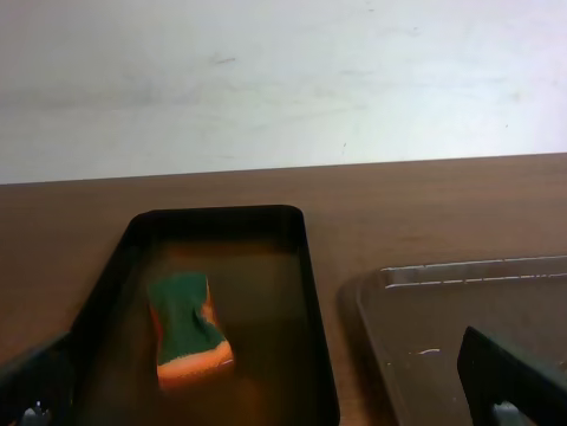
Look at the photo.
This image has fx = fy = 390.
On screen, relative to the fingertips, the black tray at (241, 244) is higher.
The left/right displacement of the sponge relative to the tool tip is 6 cm to the left.
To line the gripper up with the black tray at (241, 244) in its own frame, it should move 4 cm to the left and 15 cm down.
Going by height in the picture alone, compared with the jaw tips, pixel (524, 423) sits lower.
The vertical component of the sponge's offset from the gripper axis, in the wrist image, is 14 cm down.
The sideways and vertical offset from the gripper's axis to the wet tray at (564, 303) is 26 cm to the right and 15 cm down.
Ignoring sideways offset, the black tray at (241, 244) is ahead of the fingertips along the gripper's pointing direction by 31 cm.
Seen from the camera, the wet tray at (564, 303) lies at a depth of 34 cm.
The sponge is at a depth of 28 cm.
